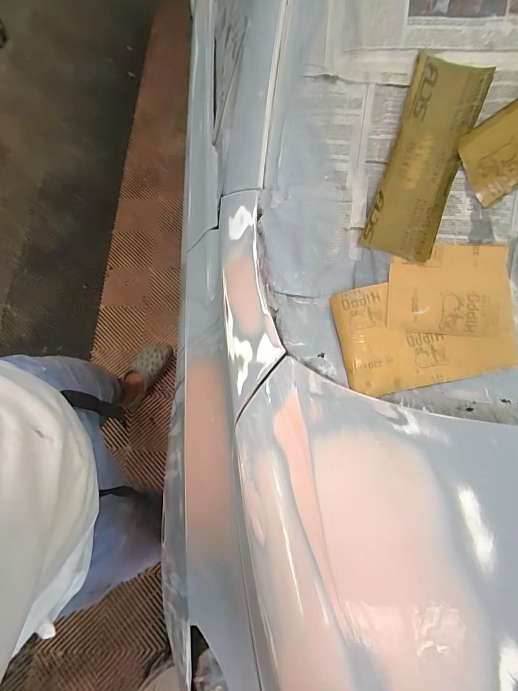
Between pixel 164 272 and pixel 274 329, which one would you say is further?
pixel 164 272

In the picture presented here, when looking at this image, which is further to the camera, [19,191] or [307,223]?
[19,191]

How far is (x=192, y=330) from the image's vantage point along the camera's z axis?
586 millimetres

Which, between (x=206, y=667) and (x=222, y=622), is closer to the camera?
(x=222, y=622)

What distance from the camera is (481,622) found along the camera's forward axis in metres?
0.38

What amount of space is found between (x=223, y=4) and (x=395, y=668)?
3.348 feet

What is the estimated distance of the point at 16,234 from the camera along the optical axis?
1685mm

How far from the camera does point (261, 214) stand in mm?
483

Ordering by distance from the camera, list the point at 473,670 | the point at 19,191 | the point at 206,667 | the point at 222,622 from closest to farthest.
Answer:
the point at 473,670 → the point at 222,622 → the point at 206,667 → the point at 19,191

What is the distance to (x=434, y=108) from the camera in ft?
1.42

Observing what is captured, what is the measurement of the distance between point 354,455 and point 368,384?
3.49 inches

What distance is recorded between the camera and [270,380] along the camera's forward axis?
0.44 metres

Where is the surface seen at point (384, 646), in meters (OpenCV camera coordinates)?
(0.136, 0.326, 0.384)

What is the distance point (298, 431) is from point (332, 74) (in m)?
0.44

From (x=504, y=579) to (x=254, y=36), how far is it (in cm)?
72.9

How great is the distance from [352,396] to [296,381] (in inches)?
2.80

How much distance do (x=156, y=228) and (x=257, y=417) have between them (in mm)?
1516

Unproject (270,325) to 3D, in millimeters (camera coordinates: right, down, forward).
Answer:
(15, -25, 451)

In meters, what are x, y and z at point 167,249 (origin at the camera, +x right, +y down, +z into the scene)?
(-0.426, -0.449, 1.661)

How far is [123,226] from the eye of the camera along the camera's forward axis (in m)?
1.71

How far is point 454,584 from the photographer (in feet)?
1.26

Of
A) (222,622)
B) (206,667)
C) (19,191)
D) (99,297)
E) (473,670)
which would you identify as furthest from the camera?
(19,191)

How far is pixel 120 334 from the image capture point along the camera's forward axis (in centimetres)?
155.3
